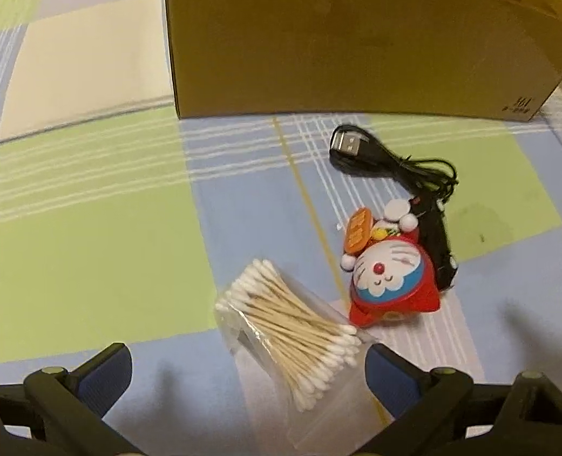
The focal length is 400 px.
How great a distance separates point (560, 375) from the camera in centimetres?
22.3

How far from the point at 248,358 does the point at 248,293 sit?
3.6cm

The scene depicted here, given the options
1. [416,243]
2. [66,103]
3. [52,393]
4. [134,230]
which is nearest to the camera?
[52,393]

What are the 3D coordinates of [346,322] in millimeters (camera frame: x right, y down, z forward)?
(36, 51, 213)

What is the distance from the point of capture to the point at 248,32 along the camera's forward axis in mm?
220

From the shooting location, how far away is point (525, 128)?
0.339m

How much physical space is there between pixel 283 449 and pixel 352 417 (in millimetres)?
41

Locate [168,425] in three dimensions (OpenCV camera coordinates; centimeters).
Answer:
(-5.6, 10.1, 18.3)

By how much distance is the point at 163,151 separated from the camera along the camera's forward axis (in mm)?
264

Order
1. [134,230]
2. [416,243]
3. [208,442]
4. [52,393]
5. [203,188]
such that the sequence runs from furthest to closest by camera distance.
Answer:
[203,188], [134,230], [416,243], [208,442], [52,393]

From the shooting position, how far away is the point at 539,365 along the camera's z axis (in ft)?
0.737

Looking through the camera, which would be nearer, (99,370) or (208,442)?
(99,370)

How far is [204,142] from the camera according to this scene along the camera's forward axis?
0.895 ft

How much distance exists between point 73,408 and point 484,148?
34.4 centimetres

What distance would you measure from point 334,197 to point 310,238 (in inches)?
1.42

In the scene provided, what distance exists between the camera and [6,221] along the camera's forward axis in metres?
0.223

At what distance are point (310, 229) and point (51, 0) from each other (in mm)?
385

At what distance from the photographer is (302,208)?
257 mm

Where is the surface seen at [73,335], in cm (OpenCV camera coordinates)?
(-11.5, 5.9, 19.7)

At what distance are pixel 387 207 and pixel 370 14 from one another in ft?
0.389

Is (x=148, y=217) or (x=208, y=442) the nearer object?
(x=208, y=442)

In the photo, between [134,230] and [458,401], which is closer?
[458,401]

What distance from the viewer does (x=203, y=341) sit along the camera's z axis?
0.681ft
